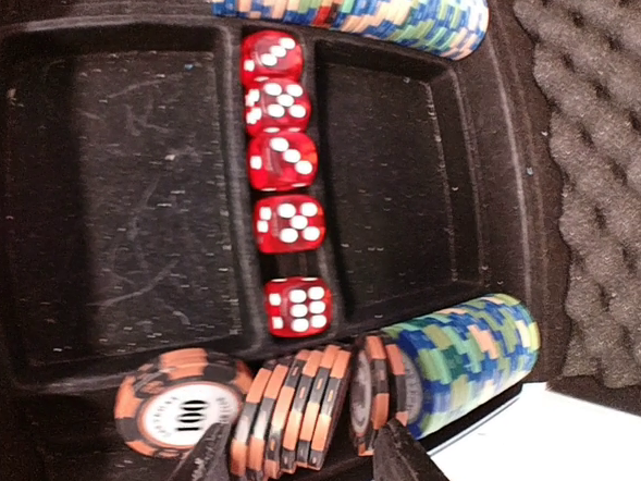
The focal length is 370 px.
fingers-to-poker chip at 193,389 vertical offset, tool frame - Up 0.7 inches
the poker chip at 193,389 lateral displacement from the jaws - Left 1.1 inches
the poker chip at 193,389 distance from lens - 3.4 inches
